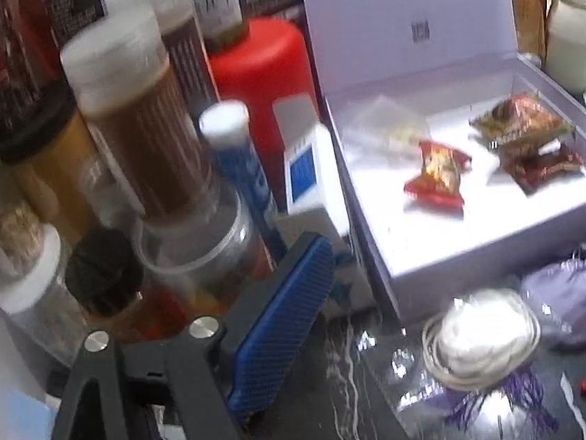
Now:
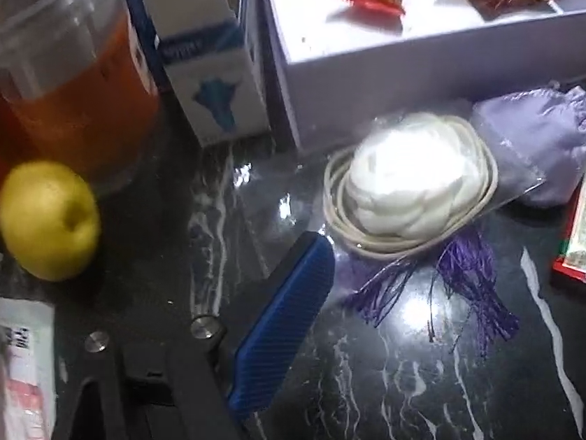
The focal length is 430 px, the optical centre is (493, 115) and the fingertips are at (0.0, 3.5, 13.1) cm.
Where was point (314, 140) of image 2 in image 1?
[410, 312]
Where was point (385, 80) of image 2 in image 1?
[458, 273]
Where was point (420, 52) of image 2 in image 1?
[482, 252]
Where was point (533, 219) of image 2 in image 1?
[568, 352]
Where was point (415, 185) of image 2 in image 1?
[485, 343]
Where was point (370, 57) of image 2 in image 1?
[447, 261]
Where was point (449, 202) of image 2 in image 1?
[508, 352]
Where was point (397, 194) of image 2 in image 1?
[474, 349]
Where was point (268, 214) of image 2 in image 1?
[386, 366]
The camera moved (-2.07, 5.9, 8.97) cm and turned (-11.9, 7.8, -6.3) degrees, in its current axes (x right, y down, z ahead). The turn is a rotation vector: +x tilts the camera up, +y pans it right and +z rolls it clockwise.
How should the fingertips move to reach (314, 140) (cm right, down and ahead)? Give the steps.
In image 1: (410, 312)
Lens distortion: too large to triangulate
Depth ~ 19.8 cm
Right of the camera ~ -8.8 cm
Down from the camera ~ 1.2 cm
Offset = (right, down, depth) - fingertips = (-8.8, 1.2, 19.8) - (0.0, 3.5, 13.1) = (-8.8, -2.3, 6.7) cm
If I closed now, would that point be between the fingertips? no
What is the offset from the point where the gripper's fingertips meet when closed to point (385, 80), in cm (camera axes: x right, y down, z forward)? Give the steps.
In image 1: (458, 273)
Lens distortion: too large to triangulate
Depth ~ 19.5 cm
Right of the camera = (x - centre x) * depth / focal length = (385 - 493) * 19.5 / 430 = -4.9 cm
Down from the camera = (y - centre y) * depth / focal length = (80 - 115) * 19.5 / 430 = -1.6 cm
Offset = (right, down, depth) - fingertips = (-4.9, -1.6, 19.5) - (0.0, 3.5, 13.1) = (-4.9, -5.1, 6.4) cm
If I closed now, would that point be between the fingertips? no
